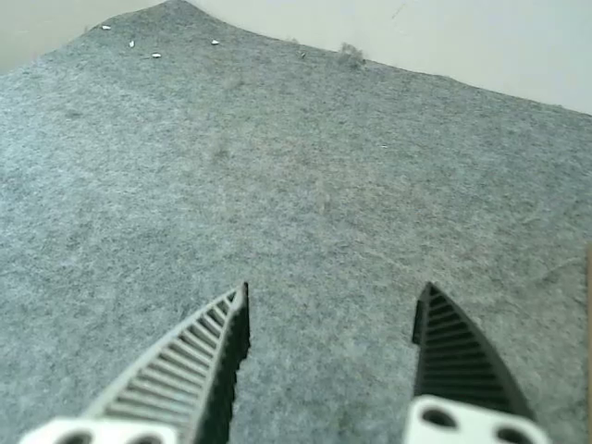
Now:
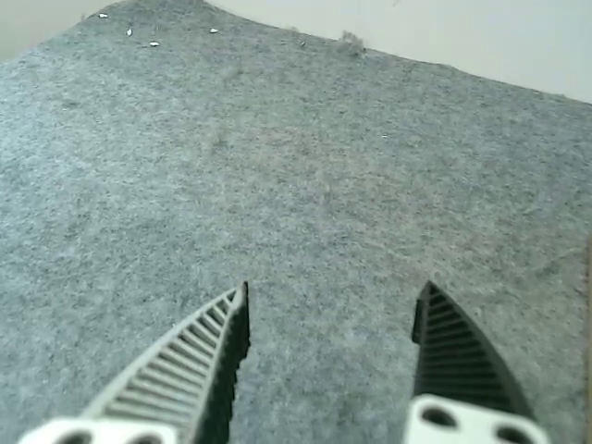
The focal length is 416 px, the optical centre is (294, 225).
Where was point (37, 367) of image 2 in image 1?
[38, 376]
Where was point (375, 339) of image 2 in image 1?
[375, 349]
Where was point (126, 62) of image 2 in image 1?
[128, 73]
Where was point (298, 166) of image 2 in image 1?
[298, 175]
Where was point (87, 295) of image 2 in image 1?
[88, 304]
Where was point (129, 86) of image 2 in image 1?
[131, 97]
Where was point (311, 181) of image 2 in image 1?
[311, 191]
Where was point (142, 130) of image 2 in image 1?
[144, 141]
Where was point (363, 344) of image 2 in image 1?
[363, 354]
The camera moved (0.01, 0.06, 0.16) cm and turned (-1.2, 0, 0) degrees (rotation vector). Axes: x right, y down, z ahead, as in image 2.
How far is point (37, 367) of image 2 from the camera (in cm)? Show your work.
Same point in image 1: (38, 376)
Lens distortion: small
With the camera's turn undone = (38, 376) rotated by (1.2, 0, 0) degrees = (40, 366)
Disparity in x = 40 - 37 = 3 px, too small to triangulate
Estimated depth: about 19.3 cm
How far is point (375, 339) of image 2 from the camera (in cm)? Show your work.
Same point in image 1: (375, 349)
Lens distortion: small
With the camera's turn undone = (375, 349) rotated by (1.2, 0, 0) degrees = (375, 340)
Disparity in y = 340 - 339 = 1 px, too small to triangulate
Estimated depth: about 20.2 cm
